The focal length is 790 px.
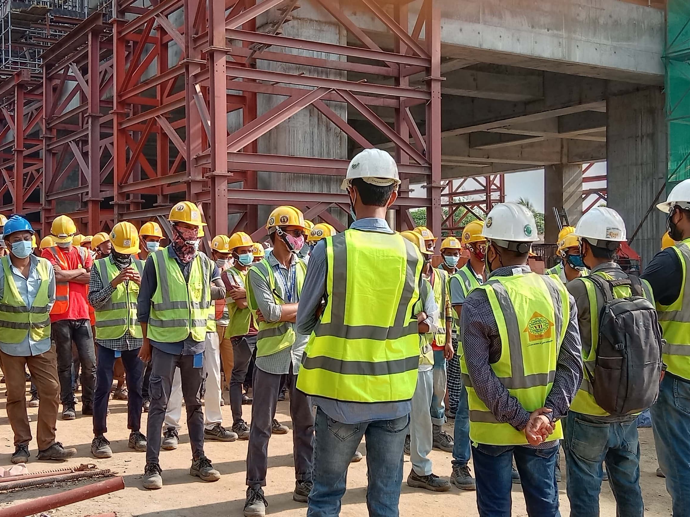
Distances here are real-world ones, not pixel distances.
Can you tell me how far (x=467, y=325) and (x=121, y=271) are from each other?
4.00 meters

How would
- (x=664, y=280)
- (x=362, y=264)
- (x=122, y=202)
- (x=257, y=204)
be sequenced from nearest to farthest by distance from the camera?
(x=362, y=264) → (x=664, y=280) → (x=257, y=204) → (x=122, y=202)

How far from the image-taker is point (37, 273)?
653cm

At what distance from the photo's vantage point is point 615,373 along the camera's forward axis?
3.67m

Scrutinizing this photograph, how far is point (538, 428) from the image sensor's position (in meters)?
3.46

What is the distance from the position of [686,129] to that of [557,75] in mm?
3632

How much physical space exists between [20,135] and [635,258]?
14.7 metres

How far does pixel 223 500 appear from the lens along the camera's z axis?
550 centimetres

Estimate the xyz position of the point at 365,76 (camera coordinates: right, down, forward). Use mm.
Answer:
(446, -4032, 17410)

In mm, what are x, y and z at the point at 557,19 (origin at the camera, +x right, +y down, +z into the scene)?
(4094, -4604, 15174)

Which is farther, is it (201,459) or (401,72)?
(401,72)

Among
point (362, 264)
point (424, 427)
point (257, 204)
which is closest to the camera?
point (362, 264)

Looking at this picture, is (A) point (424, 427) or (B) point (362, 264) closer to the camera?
(B) point (362, 264)

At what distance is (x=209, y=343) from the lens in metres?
7.62

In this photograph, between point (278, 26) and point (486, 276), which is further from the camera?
point (278, 26)

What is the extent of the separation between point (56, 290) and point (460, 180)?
46.6 metres

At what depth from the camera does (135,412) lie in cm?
669

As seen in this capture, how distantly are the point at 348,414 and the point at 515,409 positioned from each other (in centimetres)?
74

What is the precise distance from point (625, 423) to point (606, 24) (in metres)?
13.9

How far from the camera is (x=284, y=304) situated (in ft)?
18.6

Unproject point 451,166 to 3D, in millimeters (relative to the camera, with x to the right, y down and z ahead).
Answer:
(4770, -4143, 35258)

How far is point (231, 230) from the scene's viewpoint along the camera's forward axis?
13.8m

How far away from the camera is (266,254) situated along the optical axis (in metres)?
6.03
